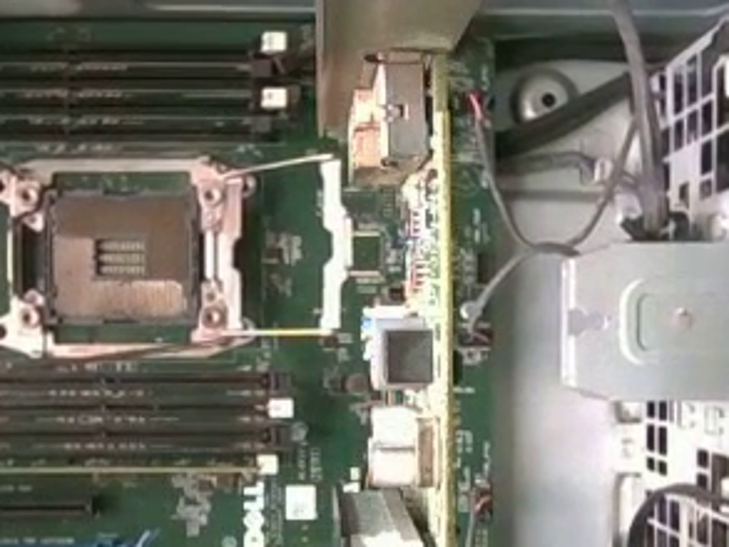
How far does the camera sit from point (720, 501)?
0.308m

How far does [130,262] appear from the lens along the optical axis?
377 millimetres

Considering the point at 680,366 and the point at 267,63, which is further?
the point at 267,63

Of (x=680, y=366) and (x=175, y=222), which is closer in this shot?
(x=680, y=366)

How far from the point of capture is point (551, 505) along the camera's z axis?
15.52 inches

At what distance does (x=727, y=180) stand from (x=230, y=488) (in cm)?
21.0

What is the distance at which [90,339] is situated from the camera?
1.231 ft

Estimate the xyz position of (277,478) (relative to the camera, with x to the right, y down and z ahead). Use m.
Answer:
(-0.034, 0.080, 0.375)

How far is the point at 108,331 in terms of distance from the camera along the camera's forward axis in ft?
1.233

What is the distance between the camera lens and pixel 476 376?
1.259 feet

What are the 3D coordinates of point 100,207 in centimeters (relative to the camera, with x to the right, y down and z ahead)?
(-10.1, -2.5, 37.7)

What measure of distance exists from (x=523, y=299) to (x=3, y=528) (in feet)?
0.733

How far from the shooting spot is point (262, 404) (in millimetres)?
373

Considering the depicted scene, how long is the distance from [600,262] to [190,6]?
184mm

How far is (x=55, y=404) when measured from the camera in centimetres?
37.0

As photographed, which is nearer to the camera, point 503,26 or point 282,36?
point 282,36

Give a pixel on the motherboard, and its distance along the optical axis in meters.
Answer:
[118,396], 0.372 meters
